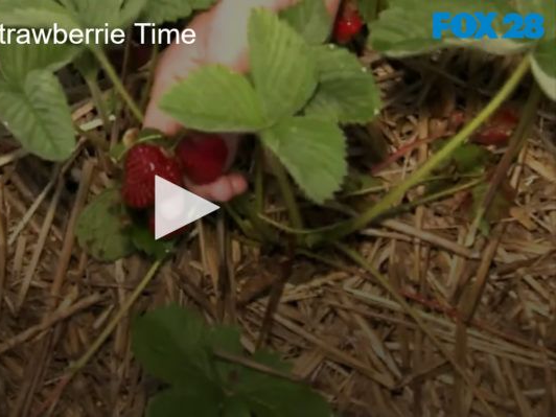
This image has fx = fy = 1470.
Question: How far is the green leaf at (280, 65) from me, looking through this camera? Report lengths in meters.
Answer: 0.668 meters

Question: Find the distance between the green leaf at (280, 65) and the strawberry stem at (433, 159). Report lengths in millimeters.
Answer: 102 millimeters

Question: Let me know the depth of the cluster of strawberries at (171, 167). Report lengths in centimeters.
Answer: 72.2 centimeters

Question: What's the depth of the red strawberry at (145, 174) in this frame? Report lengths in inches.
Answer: 28.2 inches

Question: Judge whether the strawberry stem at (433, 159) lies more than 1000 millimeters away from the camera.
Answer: Nope

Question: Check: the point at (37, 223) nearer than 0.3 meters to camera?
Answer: Nope

